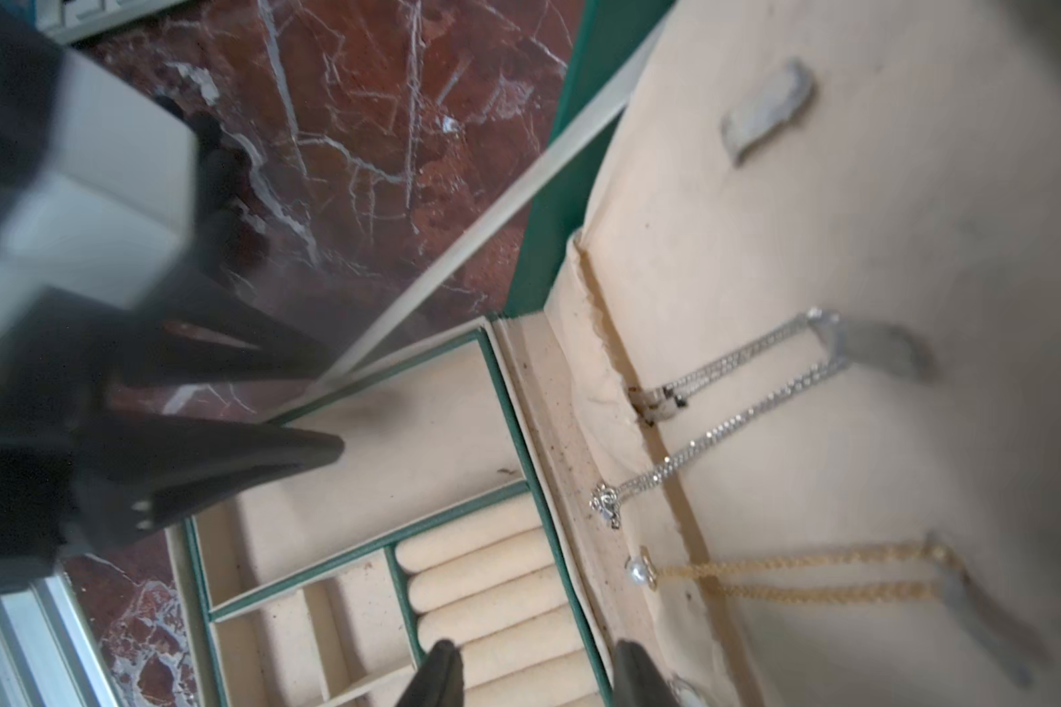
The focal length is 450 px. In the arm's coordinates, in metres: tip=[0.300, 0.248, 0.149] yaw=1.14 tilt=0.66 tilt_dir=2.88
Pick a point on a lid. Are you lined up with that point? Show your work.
Lid: at (948, 206)
Where the gripper would land if lowered straight down: (566, 581)
Gap right in the picture ≈ 0.061 m
Gap up in the picture ≈ 0.069 m
Picture right, in the arm's axes = (cos(yaw), sin(yaw)) = (cos(1.14), sin(1.14)) = (0.418, 0.909)
Picture up, in the arm's axes = (-sin(yaw), cos(yaw)) = (-0.909, 0.418)
Move = gap right × picture right + gap up × picture up = 0.061 × (0.418, 0.909) + 0.069 × (-0.909, 0.418) = (-0.037, 0.084) m
Goal = tip + move = (0.300, 0.248) + (-0.037, 0.084) = (0.263, 0.332) m
Distance to move = √((-0.037)² + 0.084²) = 0.092 m
Lined up (within 0.02 m)? 0.092 ≥ 0.02, so no
